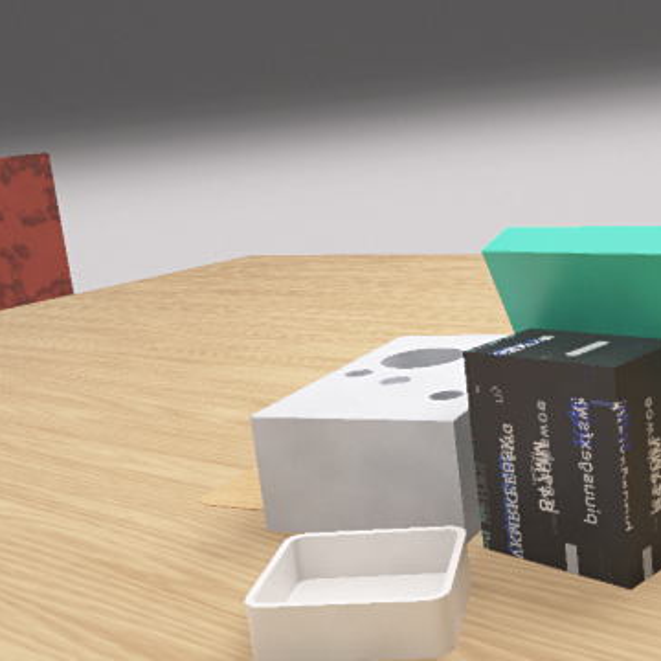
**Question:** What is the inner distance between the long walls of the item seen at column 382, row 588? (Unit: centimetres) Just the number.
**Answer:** 7

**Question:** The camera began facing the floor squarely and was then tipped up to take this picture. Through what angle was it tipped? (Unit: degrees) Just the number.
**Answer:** 79

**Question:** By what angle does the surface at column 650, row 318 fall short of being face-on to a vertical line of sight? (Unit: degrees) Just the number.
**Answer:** 68

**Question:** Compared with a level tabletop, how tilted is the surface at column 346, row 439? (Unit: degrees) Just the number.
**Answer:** 90

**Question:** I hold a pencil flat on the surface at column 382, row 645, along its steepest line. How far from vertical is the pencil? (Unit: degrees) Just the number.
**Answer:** 0

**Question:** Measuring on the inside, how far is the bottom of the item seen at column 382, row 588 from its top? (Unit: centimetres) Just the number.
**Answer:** 2

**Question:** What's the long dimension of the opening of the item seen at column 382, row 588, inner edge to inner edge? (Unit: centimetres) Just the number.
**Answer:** 8

